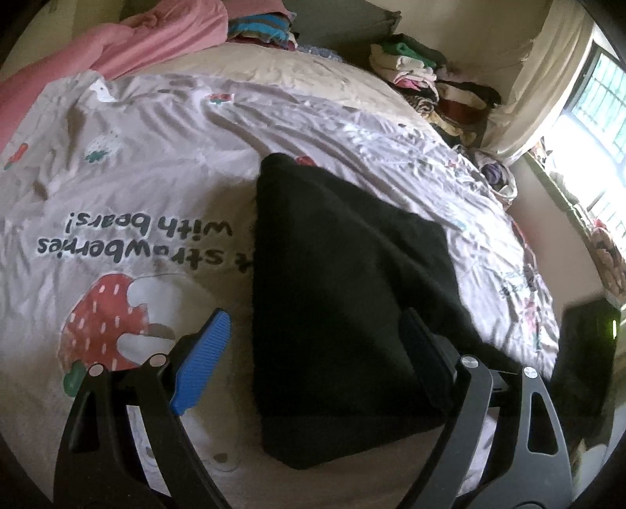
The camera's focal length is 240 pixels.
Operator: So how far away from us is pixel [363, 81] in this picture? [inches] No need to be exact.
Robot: About 40 in.
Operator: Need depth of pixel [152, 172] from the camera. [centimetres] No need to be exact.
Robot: About 21 cm from the camera.
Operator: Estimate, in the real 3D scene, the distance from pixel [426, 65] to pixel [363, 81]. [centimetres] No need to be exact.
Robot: The distance is about 62 cm.
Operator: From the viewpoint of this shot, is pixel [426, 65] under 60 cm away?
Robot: nope
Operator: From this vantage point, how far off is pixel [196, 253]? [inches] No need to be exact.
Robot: I'd say 7 in.
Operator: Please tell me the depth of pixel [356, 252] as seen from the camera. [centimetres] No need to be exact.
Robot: The depth is 16 cm.
